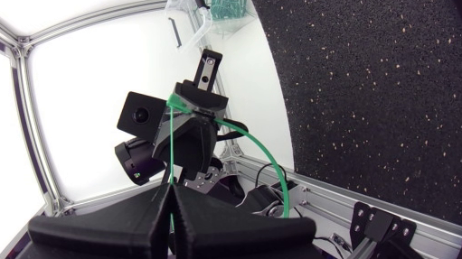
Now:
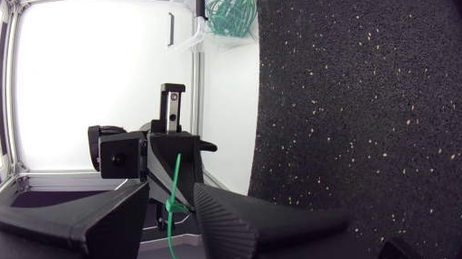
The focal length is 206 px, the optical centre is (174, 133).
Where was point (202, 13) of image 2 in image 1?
[202, 4]
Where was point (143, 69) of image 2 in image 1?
[159, 77]
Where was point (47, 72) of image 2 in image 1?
[69, 104]
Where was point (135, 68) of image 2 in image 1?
[151, 78]
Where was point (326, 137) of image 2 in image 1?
[345, 73]
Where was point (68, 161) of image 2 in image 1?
[107, 185]
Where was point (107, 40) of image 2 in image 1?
[117, 59]
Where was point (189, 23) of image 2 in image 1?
[188, 23]
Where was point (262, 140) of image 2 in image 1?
[291, 102]
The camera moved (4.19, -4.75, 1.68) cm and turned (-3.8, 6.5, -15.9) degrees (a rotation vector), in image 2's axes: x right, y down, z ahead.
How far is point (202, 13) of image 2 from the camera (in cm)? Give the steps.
In image 1: (202, 4)
Lens distortion: too large to triangulate
Depth by eye ≈ 34.9 cm
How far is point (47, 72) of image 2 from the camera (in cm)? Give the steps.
In image 1: (69, 104)
Lens distortion: too large to triangulate
Depth by eye ≈ 63.8 cm
